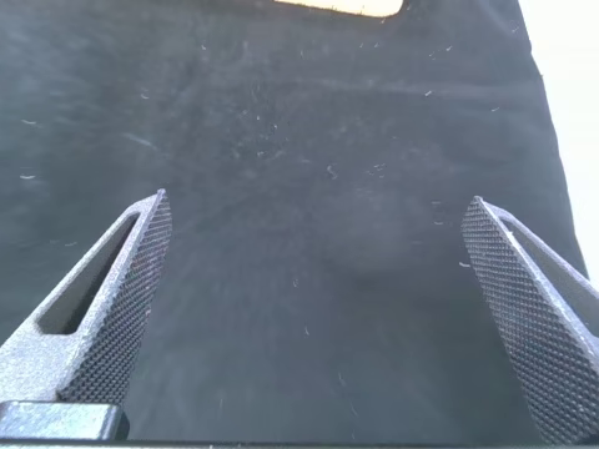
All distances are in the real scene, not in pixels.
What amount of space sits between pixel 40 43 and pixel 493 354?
42.8 cm

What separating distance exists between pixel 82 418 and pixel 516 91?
41.2 cm

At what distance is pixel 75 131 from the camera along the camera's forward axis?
1.002 feet

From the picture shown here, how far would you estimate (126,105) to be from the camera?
12.61 inches

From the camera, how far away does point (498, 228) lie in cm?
11.1

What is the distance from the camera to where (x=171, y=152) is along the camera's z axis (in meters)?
0.307

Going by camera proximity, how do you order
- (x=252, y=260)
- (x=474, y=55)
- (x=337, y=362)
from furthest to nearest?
(x=474, y=55)
(x=252, y=260)
(x=337, y=362)

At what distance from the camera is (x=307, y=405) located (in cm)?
24.7

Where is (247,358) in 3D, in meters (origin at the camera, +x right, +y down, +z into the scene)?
(-0.033, 0.085, 0.254)

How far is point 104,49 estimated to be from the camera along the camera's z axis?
0.340 m

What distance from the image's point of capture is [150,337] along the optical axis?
9.91 inches

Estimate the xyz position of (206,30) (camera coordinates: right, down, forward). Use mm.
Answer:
(-84, -175, 363)

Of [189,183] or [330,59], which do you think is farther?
[330,59]

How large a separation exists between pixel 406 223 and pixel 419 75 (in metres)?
0.149

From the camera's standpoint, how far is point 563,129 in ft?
1.175

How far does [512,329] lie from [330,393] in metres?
0.173

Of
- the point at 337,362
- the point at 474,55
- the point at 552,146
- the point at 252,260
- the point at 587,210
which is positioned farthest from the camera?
the point at 474,55

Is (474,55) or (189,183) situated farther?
(474,55)

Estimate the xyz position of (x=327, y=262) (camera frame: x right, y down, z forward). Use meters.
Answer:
(0.019, 0.027, 0.285)

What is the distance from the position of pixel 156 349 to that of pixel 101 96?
0.680ft

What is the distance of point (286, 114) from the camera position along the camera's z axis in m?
0.333

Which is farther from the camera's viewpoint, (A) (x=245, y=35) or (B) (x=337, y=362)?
(A) (x=245, y=35)

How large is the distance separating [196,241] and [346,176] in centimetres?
12.3
